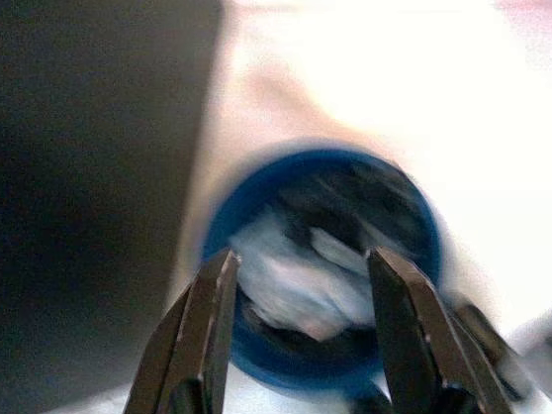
Query: What distance is the point at x=391, y=206 from the camera at in cm? Digits only.
Result: 48.9
Query: How far apart are the point at x=391, y=206 and the point at x=459, y=78 in real space, point to point in cm? Digits only.
Result: 50.9
Query: how far the point at x=393, y=100 from the point at x=355, y=281
Answer in cm. Digits only.
Result: 45.3
Query: please estimate depth for the point at x=355, y=281
Answer in cm. Digits only.
Result: 56.2
Query: Distance of the point at x=393, y=100 from the lens in cm? Digits only.
Result: 84.4
Query: If I'm looking through this camera, how far away is the point at x=204, y=34 in cm? Digits only.
Result: 78.1
Query: the point at x=459, y=78 further than 200 centimeters from cam
Result: No
